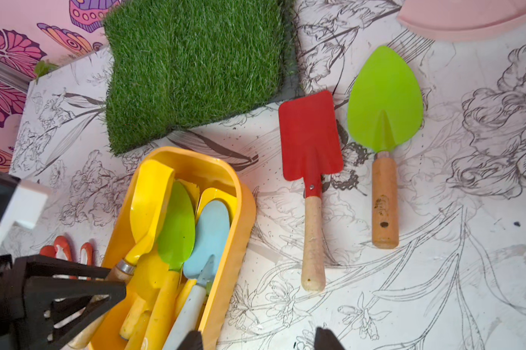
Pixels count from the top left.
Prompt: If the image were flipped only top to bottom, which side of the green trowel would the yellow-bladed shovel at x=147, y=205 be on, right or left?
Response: left

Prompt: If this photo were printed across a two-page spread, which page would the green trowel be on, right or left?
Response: right

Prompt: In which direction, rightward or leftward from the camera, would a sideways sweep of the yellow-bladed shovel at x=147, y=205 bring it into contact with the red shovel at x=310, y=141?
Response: rightward

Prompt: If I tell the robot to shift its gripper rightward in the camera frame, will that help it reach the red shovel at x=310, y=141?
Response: yes

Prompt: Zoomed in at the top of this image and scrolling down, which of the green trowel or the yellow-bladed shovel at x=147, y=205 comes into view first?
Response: the green trowel

